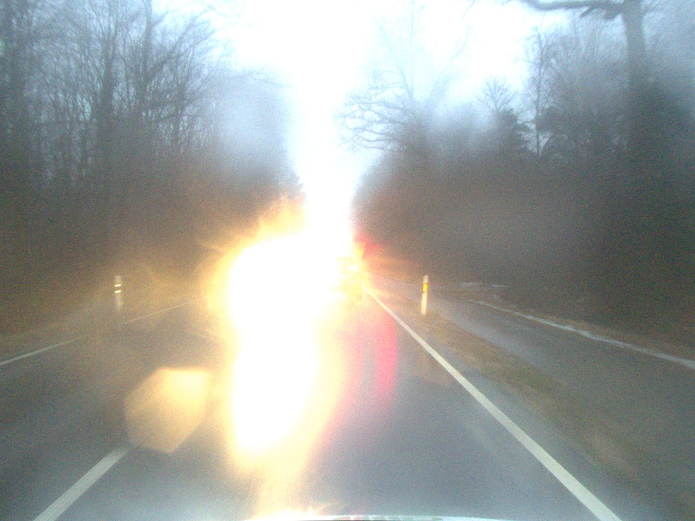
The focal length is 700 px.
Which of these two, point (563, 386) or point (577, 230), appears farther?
point (577, 230)

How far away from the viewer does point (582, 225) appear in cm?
2818

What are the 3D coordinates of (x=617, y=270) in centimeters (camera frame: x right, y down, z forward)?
(890, 32, 2306)

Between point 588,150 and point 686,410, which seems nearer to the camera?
point 686,410

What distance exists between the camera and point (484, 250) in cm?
5389

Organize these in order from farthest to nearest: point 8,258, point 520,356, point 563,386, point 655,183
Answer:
point 8,258, point 655,183, point 520,356, point 563,386

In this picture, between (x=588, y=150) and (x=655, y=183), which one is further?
(x=588, y=150)

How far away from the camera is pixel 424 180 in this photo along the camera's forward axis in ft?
195

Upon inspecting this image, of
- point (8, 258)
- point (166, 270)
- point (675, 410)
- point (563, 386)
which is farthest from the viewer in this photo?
point (166, 270)

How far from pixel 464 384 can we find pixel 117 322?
40.9 feet

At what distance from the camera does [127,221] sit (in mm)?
40759

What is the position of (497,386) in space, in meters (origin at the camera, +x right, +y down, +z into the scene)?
(1.90, 1.53, 8.91)

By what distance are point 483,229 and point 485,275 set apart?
27.5 feet

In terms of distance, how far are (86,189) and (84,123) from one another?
6647 mm

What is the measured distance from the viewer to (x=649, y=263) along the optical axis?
2115 cm

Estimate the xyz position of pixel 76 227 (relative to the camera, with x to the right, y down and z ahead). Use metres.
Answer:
(-13.59, -1.56, 35.19)

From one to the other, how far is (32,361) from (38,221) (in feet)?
80.4

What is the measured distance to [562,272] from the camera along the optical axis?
1205 inches

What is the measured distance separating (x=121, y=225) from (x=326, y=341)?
21.9 meters

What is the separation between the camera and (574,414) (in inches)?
278

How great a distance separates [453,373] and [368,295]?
1343 cm

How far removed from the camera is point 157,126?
1618 inches

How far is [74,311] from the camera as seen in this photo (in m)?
28.0
